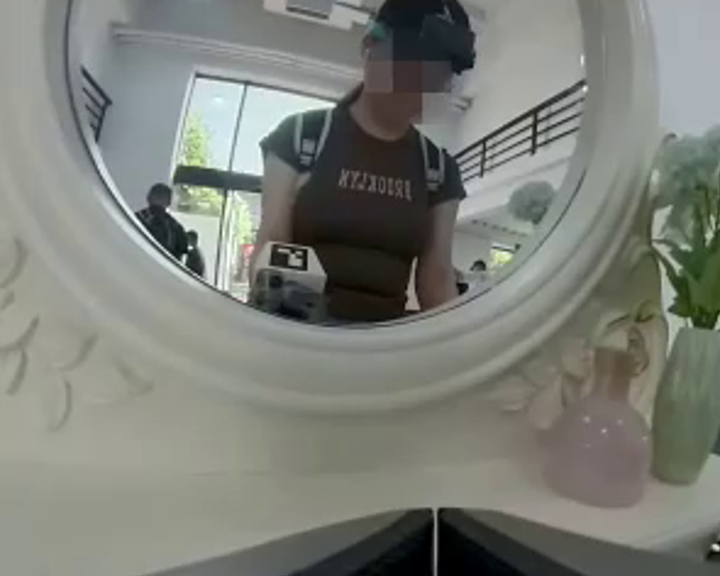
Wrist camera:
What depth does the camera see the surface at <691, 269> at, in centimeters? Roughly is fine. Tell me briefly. Along the camera's viewing axis, the surface at <691, 269> is 20 centimeters out.
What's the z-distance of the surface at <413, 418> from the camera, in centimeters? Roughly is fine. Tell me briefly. Looking through the camera, the surface at <413, 418> is about 24 centimeters away.
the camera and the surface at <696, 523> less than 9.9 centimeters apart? no
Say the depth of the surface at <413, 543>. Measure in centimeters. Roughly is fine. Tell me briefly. In camera coordinates, the surface at <413, 543> has a depth of 8 centimeters.
